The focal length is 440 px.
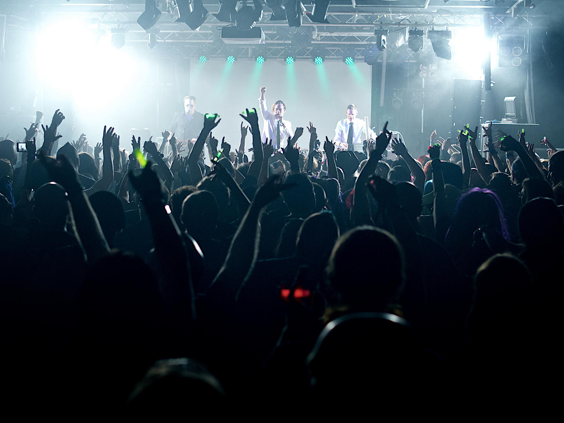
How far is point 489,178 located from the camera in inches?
199

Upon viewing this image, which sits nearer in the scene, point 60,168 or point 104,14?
point 60,168

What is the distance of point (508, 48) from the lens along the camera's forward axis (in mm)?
13009

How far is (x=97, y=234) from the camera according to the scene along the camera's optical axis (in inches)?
85.4

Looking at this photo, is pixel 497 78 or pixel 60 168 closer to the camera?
pixel 60 168

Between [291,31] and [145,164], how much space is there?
1447 centimetres

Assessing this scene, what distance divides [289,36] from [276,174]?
46.4 ft

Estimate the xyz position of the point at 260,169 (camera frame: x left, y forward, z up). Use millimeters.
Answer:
(236, 4873, 466)

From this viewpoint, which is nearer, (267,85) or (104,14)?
(104,14)

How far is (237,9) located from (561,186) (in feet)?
33.8

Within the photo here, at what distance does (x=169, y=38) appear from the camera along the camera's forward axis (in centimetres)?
1737

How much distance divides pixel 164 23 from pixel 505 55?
10.8m

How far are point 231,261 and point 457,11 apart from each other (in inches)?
555

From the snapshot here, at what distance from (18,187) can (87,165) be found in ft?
3.48

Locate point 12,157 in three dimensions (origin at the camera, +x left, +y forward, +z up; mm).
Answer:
(3671, 5964, 733)

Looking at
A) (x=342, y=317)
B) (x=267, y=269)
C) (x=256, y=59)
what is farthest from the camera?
(x=256, y=59)

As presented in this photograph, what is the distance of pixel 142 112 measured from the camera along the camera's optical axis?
1959 centimetres

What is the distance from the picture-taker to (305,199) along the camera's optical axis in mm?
2945

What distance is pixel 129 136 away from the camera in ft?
65.7

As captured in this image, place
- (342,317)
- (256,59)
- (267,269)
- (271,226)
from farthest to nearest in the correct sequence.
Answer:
(256,59)
(271,226)
(267,269)
(342,317)

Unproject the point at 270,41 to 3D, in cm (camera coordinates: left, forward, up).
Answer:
(46, 1723, 664)

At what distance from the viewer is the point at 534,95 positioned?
13.0 metres

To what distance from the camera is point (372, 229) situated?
126cm
